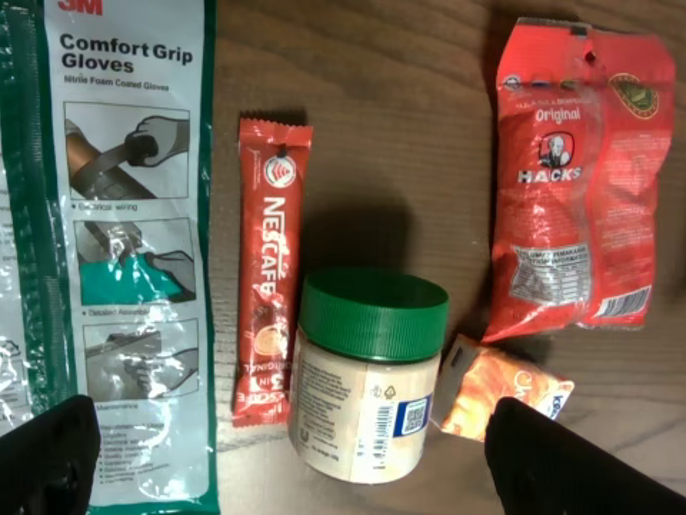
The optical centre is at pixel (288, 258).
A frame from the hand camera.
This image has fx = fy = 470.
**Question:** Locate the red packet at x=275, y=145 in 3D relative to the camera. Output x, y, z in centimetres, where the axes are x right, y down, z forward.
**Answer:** [-0.6, -5.1, 21.0]

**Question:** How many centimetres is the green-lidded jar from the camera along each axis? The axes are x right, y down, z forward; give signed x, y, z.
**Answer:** [3.3, 2.4, 18.3]

